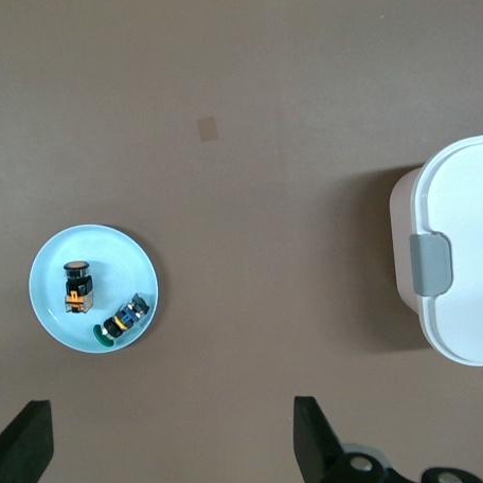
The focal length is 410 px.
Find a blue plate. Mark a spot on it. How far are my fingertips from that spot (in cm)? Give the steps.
Where the fingertips would meet: at (175, 407), depth ≈ 16.4 cm
Blue plate: at (55, 311), depth ≈ 60.3 cm
Ahead = object depth − fingertip depth = 60.3 − 16.4 = 43.9 cm
Right of the fingertips ≈ -20.4 cm
Down from the fingertips ≈ 2.5 cm
Distance = √(ahead² + right² + down²) = √(43.9² + (-20.4)² + 2.5²) = 48.5 cm
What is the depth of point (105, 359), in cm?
61.4
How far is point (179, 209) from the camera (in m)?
0.580
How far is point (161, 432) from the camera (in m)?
0.621
